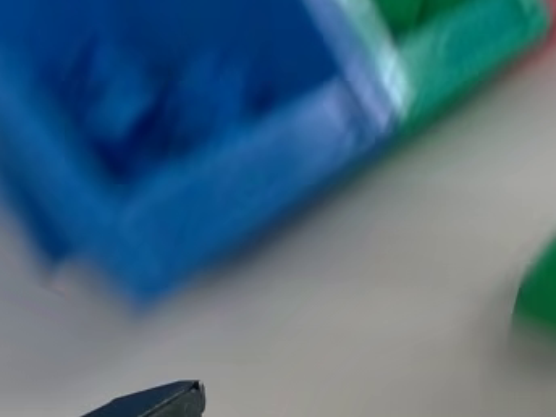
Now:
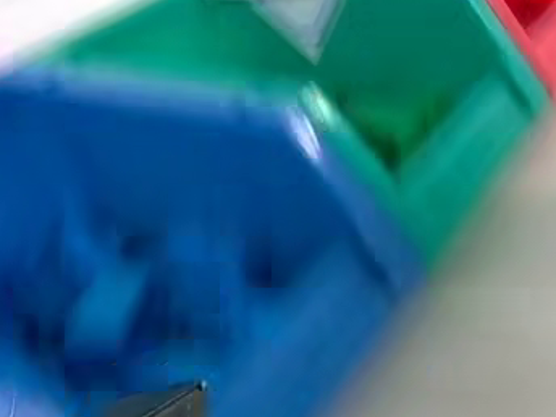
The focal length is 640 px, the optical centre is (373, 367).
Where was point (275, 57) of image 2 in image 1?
out of view
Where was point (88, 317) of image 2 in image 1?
[101, 115]
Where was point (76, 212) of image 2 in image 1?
[108, 36]
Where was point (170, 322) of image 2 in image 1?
[171, 135]
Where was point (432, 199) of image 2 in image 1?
[414, 68]
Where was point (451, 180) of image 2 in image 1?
[436, 57]
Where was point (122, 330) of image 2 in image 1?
[128, 130]
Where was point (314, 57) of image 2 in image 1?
out of view
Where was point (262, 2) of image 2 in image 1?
out of view
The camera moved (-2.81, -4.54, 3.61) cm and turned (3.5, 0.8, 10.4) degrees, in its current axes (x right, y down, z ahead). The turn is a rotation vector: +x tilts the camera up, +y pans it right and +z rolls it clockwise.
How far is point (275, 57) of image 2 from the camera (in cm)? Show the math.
In image 1: out of view, so can't triangulate
Estimated depth ≈ 31.5 cm
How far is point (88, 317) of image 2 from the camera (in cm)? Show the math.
In image 1: (101, 115)
Lens distortion: small
With the camera's turn undone = (101, 115) rotated by (-3.5, -0.8, -10.4) degrees = (59, 210)
Disparity in y = 210 - 317 = -107 px
Pixels from centre = 210 - 367 = -157 px
Depth = (focal length · move down - pixels from centre · move ahead) / disparity = (640 · (-4.54) - (-157) · 3.61) / (-107) = (-2905.6 - (-566.77)) / (-107) = -2338.83 / (-107) = 21.9 cm
